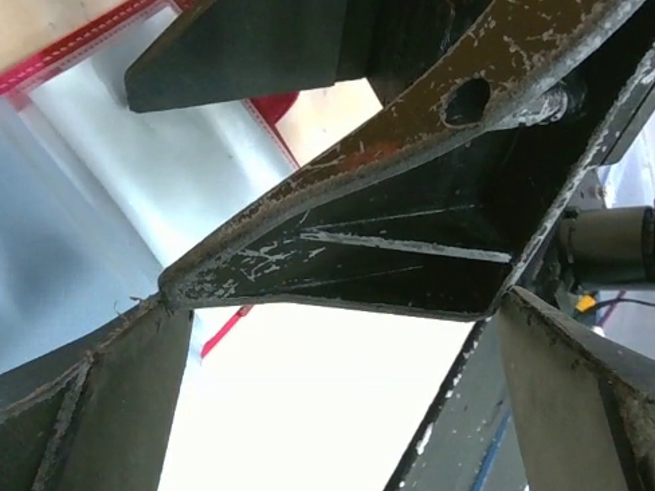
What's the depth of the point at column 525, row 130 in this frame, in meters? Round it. Roughly 0.12m.
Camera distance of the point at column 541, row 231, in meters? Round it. Roughly 0.12m.
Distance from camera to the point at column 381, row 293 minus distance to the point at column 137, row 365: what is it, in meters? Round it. Roughly 0.03m.
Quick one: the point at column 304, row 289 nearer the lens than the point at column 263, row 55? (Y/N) Y.
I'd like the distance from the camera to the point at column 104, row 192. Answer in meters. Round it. Roughly 0.17m.
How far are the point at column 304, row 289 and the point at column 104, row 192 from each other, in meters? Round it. Roughly 0.08m.
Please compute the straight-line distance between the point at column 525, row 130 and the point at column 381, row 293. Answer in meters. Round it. Roughly 0.05m.
